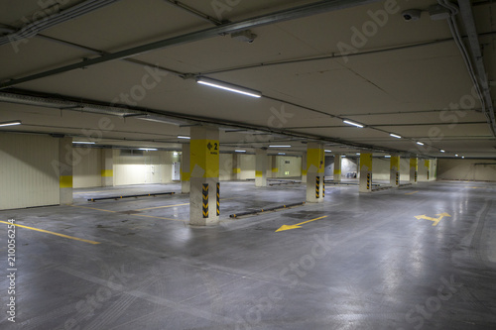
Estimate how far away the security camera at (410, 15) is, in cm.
312.5
